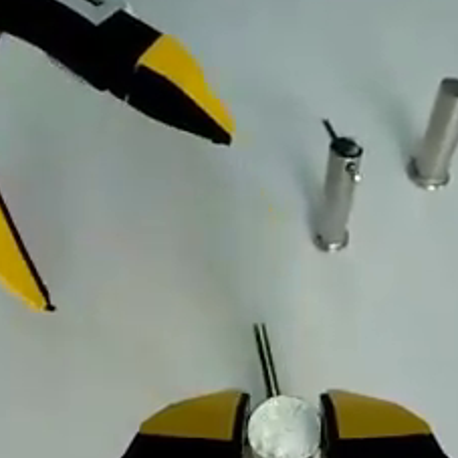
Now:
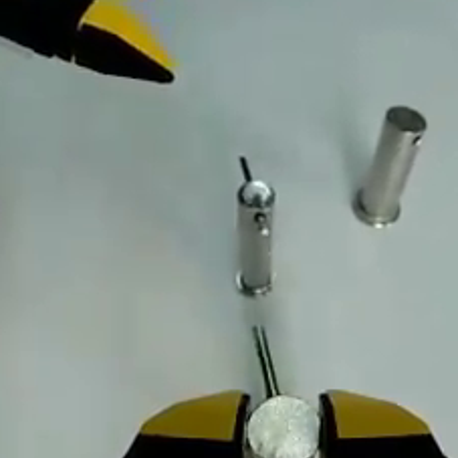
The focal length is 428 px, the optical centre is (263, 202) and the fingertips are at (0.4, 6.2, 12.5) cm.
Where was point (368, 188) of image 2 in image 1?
[422, 154]
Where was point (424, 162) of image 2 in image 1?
out of view
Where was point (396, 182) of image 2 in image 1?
[448, 146]
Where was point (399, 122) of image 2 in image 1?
[453, 90]
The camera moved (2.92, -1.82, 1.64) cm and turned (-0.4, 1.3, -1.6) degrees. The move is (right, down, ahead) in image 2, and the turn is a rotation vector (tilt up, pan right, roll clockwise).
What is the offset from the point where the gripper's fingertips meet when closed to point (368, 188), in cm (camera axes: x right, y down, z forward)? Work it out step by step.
Match in image 1: (422, 154)
Lens distortion: too large to triangulate
Depth by eye ≈ 21.2 cm
Right of the camera = (x − centre x) × depth ÷ focal length = (368 − 263) × 21.2 ÷ 428 = 5.2 cm
Down from the camera = (y − centre y) × depth ÷ focal length = (188 − 202) × 21.2 ÷ 428 = -0.7 cm
From the fingertips = (right, down, depth) − fingertips = (5.2, -0.7, 21.2) − (0.4, 6.2, 12.5) = (4.8, -6.9, 8.7) cm
Would closing now pinch that exact spot? no
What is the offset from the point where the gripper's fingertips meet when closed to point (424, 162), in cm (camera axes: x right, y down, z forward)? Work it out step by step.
Match in image 1: out of view, so can't triangulate
Depth by eye ≈ 25.3 cm
Right of the camera ≈ 10.0 cm
Down from the camera ≈ -2.5 cm
From the fingertips = (right, down, depth) − fingertips = (10.0, -2.5, 25.3) − (0.4, 6.2, 12.5) = (9.6, -8.7, 12.8) cm
Would closing now pinch that exact spot? no
